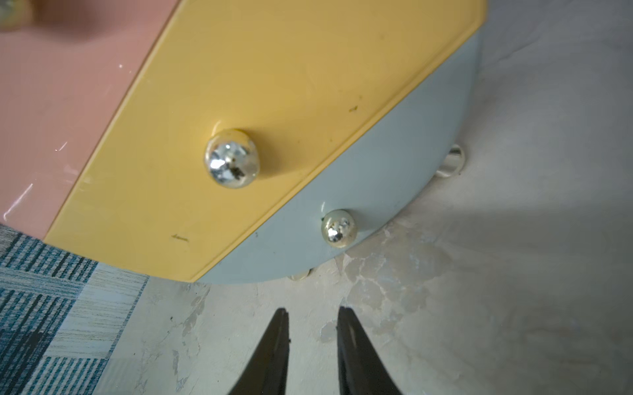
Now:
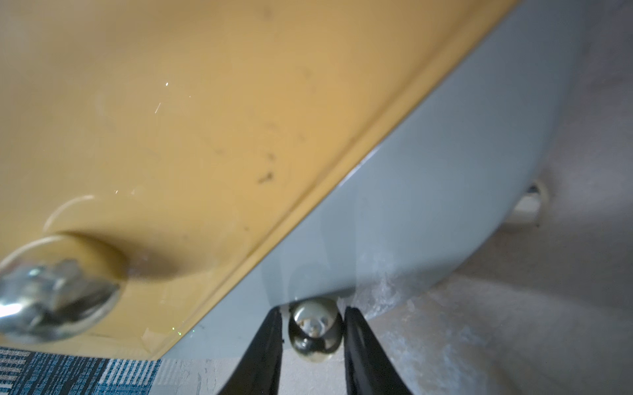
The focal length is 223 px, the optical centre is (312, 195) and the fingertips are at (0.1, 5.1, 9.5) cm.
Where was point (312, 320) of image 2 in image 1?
[339, 222]
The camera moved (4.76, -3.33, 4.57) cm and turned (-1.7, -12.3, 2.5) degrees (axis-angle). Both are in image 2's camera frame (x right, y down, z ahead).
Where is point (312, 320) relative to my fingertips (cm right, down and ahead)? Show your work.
Same point in image 1: (339, 222)
Lens distortion: small
Corrected for the turn = (339, 222) rotated by (1.7, 12.3, -2.5) degrees = (391, 214)
Shift in y = 214 - 320 = -106 px
Pixels from centre = 214 - 195 = 19 px
Depth = (focal length × move down - pixels from centre × move ahead) / shift = (223 × (-3.33) - 19 × 4.57) / (-106) = (-742.59 - 86.83) / (-106) = -829.42 / (-106) = 7.8 cm
Right of the camera ≈ 0.0 cm
Down from the camera ≈ 4.1 cm
From the fingertips = (right, down, depth) - fingertips = (0.0, 4.1, 7.8) - (0.1, 5.1, 9.5) = (-0.1, -1.0, -1.7) cm
Would closing now pinch that exact spot? maybe
